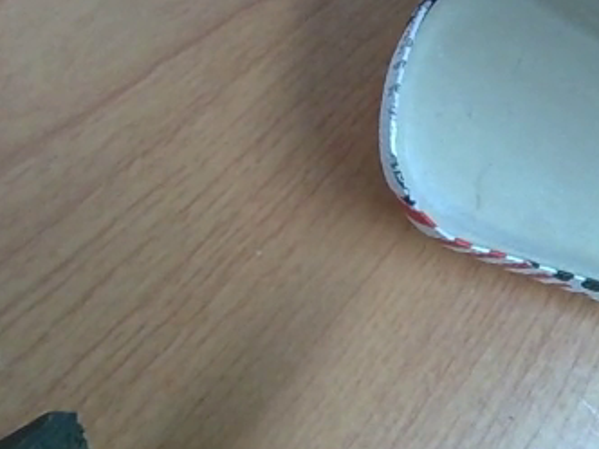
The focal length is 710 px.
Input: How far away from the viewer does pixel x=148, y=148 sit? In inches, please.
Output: 5.4 in.
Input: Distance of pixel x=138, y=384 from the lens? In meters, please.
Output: 0.128 m.
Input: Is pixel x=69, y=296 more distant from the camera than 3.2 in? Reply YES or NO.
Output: YES.
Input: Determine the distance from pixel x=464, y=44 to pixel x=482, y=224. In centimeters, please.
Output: 4.0 cm.
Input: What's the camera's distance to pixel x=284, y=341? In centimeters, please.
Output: 13.7 cm.
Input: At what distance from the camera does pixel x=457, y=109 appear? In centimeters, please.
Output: 15.0 cm.
